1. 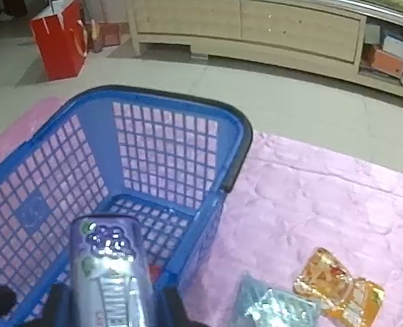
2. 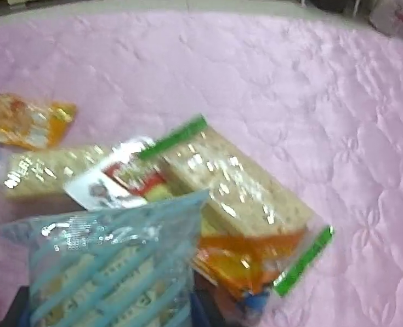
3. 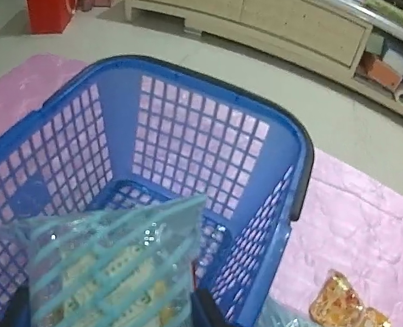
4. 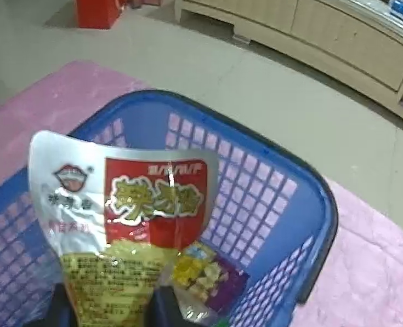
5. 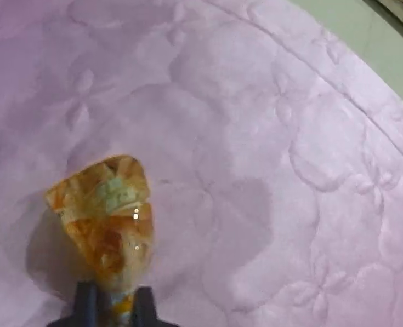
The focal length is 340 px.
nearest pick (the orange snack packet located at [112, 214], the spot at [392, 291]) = The orange snack packet located at [112, 214]
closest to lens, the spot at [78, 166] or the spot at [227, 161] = The spot at [78, 166]
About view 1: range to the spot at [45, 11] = 4.9 ft
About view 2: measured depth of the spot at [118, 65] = 1.1 ft
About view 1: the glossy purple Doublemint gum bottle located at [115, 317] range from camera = 0.3 ft
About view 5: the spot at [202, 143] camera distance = 0.5 ft
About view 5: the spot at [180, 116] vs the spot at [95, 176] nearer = The spot at [95, 176]
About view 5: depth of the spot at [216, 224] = 0.5 ft
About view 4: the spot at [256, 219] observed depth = 0.9 ft
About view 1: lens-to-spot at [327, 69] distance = 4.8 ft
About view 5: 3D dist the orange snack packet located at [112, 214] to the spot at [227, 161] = 0.2 ft
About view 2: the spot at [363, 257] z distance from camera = 0.7 ft
